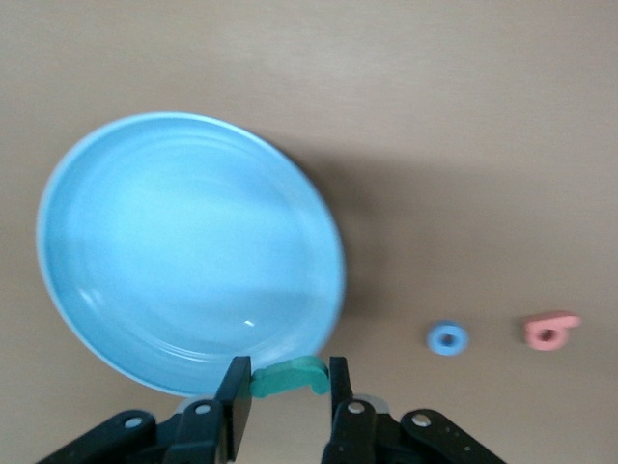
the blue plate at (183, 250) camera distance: 25.7 cm.
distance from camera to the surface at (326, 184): 24.3 cm.
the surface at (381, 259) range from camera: 25.6 cm.
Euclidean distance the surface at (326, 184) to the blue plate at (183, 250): 10.8 cm.
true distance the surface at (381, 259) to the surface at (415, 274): 2.6 cm.
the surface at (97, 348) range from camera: 26.4 cm.
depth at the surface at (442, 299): 26.3 cm.
